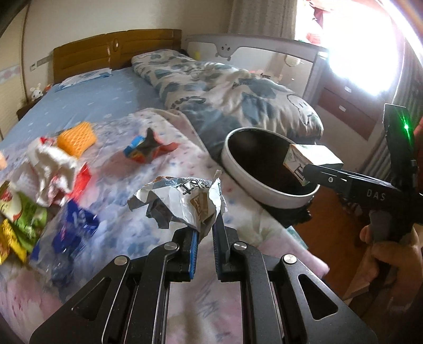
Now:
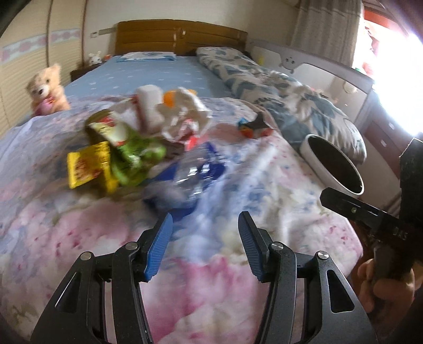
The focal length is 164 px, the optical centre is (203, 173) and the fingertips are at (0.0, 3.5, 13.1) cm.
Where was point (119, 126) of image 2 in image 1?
[14, 197]
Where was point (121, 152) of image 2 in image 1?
[18, 226]
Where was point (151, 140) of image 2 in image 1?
[36, 206]
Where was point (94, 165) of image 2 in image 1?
[5, 243]
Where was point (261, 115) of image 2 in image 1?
[151, 131]
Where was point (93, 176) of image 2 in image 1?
[7, 253]
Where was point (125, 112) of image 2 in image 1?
[19, 179]
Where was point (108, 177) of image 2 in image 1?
[18, 250]
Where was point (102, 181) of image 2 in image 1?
[16, 254]
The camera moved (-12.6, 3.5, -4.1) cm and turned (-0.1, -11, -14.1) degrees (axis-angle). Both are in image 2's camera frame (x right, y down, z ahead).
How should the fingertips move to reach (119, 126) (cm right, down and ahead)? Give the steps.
Match in image 1: (14, 197)
Lens distortion: too large to triangulate
Depth by eye ≈ 19.3 cm
Right of the camera ≈ -11.3 cm
Down from the camera ≈ -6.4 cm
From the fingertips = (right, down, depth) − fingertips = (-11.3, -6.4, 19.3) − (0.0, 3.5, 13.1) = (-11.3, -9.9, 6.2) cm
If I closed now, would that point be between the fingertips? no
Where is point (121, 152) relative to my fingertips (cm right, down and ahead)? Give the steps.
Match in image 1: (18, 226)
Lens distortion: too large to triangulate
Depth by eye ≈ 17.6 cm
Right of the camera ≈ -9.8 cm
Down from the camera ≈ -2.6 cm
From the fingertips = (right, down, depth) − fingertips = (-9.8, -2.6, 17.6) − (0.0, 3.5, 13.1) = (-9.8, -6.1, 4.5) cm
If I closed now, would that point be between the fingertips? no
